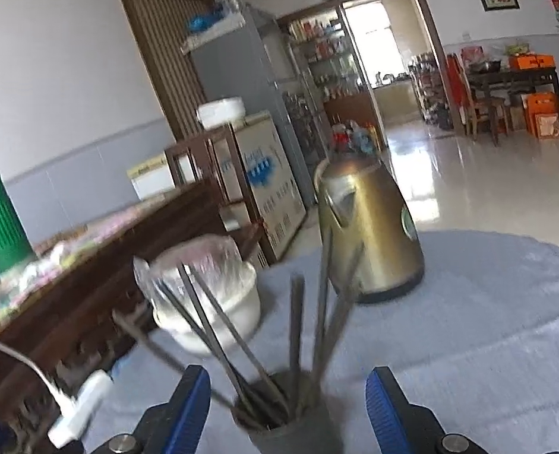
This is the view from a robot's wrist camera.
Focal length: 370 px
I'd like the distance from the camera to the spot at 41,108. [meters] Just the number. 1.541
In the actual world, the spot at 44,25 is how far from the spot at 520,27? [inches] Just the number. 181.4
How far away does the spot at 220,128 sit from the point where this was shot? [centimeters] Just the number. 164.7
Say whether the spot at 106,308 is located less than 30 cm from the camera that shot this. no
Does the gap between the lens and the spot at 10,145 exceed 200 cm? no
